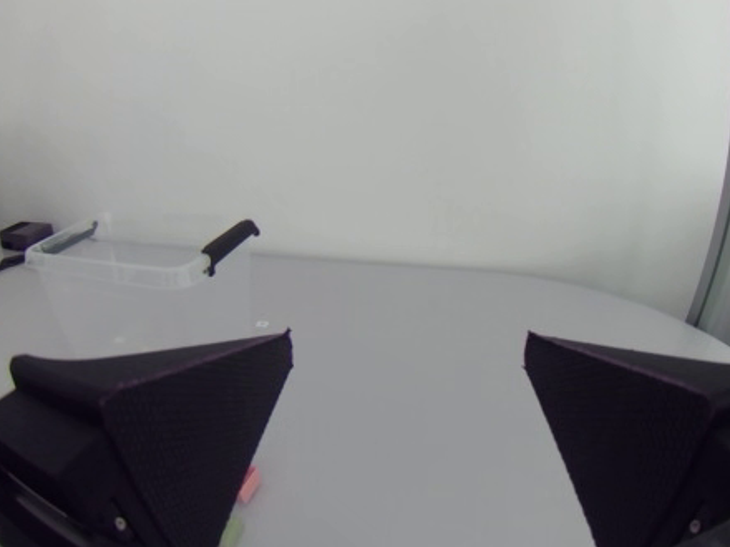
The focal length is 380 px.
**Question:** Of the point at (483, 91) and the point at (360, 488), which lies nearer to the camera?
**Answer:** Should be the point at (360, 488).

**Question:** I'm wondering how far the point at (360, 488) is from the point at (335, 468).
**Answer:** They're about 3.3 centimetres apart.

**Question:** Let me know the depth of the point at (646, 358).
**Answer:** 5.6 centimetres from the camera.

